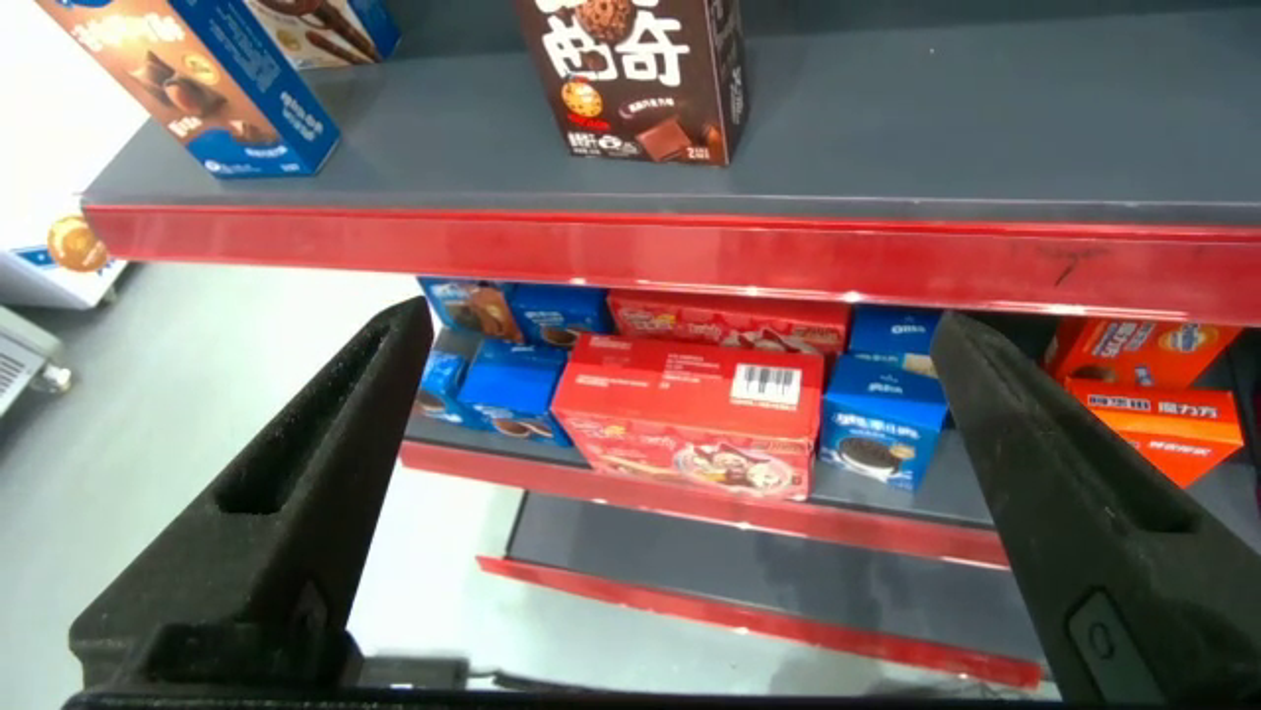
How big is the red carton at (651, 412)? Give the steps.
Real size ≈ 23.7 cm
Edge pixels: (554, 404), (817, 428)
Size in the image = √((817 − 554)² + (428 − 404)²) = 264 px
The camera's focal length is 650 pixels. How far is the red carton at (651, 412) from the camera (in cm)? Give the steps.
Depth = focal length × real size ÷ size in the image = 650 × 23.7 ÷ 264 = 58.4 cm
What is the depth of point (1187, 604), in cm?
6.8
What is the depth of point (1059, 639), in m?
0.088
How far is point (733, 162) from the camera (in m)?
0.321
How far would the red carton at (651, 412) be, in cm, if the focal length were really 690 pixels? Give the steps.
Depth = focal length × real size ÷ size in the image = 690 × 23.7 ÷ 264 = 61.9 cm
